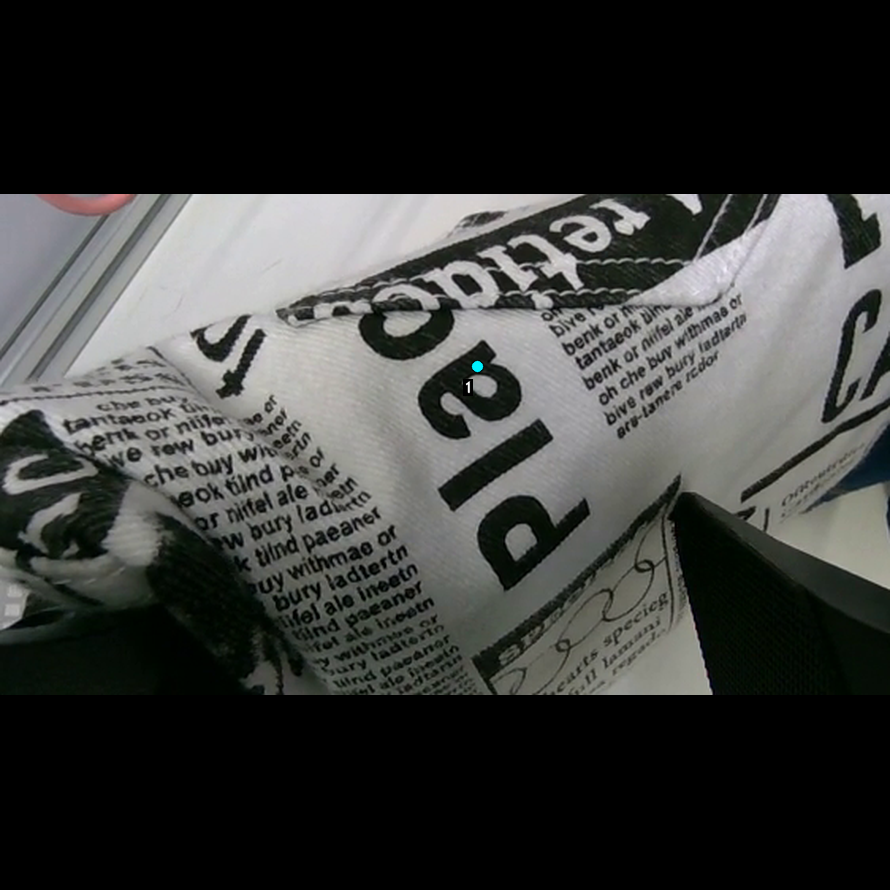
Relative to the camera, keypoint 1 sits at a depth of 4 inches.
